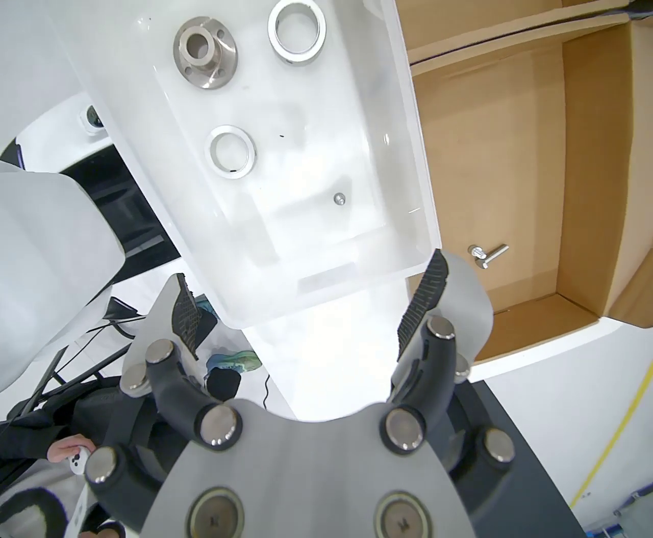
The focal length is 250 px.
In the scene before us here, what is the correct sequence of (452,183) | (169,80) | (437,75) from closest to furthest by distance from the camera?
(437,75) → (169,80) → (452,183)

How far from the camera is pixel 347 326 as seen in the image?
1.141ft

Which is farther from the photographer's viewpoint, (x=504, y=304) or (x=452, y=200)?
(x=504, y=304)

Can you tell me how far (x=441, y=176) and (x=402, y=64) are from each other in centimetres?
14.8

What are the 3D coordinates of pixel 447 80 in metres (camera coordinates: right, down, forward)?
(0.130, -0.174, 0.222)

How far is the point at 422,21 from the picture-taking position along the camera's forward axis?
0.659 feet

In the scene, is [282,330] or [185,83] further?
[282,330]

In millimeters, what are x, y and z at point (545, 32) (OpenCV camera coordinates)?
(174, -171, 154)

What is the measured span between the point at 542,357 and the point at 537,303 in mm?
140

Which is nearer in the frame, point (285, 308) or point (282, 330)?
point (285, 308)

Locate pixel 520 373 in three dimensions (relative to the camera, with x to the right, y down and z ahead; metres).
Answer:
(1.324, 0.715, 1.461)

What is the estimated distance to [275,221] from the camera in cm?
28.2

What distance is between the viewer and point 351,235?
28.8 centimetres

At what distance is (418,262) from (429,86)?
172 mm

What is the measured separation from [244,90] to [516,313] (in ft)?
1.40

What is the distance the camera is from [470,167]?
255 mm

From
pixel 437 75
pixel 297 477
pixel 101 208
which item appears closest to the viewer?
pixel 297 477

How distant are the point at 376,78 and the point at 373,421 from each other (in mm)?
224

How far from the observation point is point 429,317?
0.08 meters

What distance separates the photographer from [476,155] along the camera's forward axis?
0.822 feet

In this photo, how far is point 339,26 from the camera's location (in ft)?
0.67

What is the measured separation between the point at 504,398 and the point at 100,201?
2.35m

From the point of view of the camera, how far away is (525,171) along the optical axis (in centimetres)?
25.7
